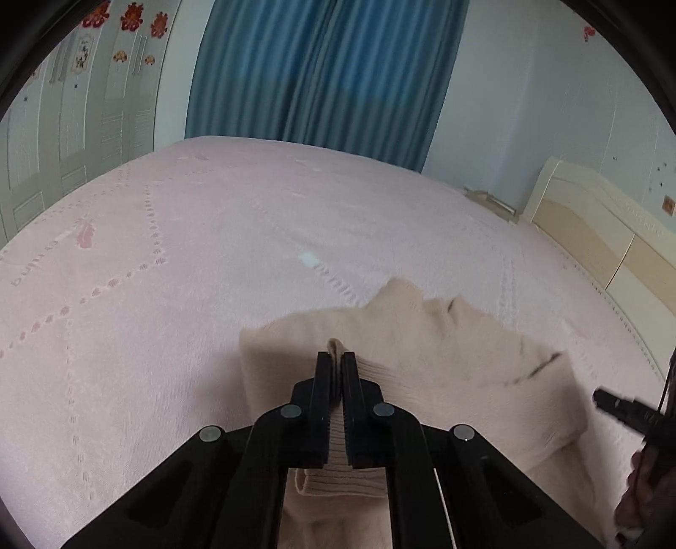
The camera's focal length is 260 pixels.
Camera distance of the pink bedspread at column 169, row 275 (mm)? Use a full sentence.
The pink bedspread at column 169, row 275 lies at roughly 259 millimetres from the camera.

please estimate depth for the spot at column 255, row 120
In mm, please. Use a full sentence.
Measured from the camera, the spot at column 255, row 120 is 1514 millimetres away.

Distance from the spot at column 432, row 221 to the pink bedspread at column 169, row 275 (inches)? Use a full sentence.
Going straight from the pink bedspread at column 169, row 275 to the spot at column 432, row 221 covers 23.8 inches.

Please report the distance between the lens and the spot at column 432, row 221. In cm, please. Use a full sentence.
Relative to the camera, the spot at column 432, row 221 sits at a depth of 63.0 centimetres.

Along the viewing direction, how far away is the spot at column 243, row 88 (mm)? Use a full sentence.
From the lens, the spot at column 243, row 88 is about 1343 millimetres away.

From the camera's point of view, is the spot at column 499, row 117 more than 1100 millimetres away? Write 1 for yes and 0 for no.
1

